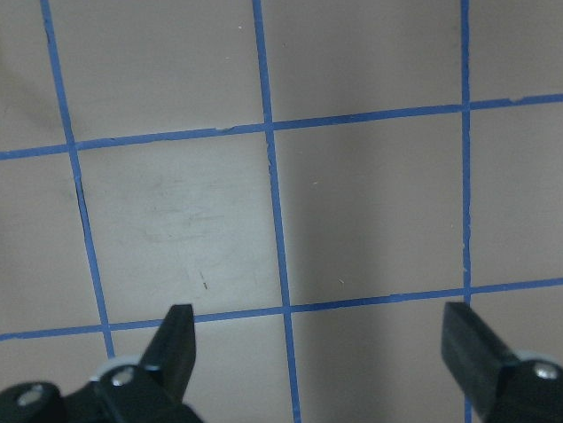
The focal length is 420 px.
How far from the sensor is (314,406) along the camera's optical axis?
0.577 metres

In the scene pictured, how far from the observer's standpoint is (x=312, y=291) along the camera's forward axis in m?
0.543

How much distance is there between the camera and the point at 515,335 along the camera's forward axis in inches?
21.99

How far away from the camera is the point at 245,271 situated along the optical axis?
21.14 inches

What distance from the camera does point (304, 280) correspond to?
54.0cm

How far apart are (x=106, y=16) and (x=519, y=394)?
0.529m

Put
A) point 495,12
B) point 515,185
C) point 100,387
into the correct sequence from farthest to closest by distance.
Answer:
point 515,185 > point 495,12 > point 100,387

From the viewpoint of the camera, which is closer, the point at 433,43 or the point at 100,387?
the point at 100,387

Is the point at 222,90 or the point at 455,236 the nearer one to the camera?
the point at 222,90

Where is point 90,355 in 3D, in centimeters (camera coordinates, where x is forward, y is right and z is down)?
(55.9, -25.5, 19.2)

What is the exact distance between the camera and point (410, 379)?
1.871 feet

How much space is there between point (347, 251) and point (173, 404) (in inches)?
18.19

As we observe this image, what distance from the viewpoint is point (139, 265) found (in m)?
0.534

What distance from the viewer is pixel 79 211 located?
0.519 metres

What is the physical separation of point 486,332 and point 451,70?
44.5cm

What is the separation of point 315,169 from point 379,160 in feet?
0.261

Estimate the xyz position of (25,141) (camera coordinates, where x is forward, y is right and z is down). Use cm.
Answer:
(50.2, -30.8, -8.4)

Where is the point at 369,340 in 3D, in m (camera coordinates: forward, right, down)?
(0.558, 0.118, 0.175)

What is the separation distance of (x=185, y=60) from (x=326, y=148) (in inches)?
7.68

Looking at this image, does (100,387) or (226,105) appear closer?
(100,387)

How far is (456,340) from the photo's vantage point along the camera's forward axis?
0.430 feet

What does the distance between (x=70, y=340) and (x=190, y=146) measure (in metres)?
0.306

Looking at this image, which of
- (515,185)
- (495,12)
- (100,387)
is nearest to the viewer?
(100,387)
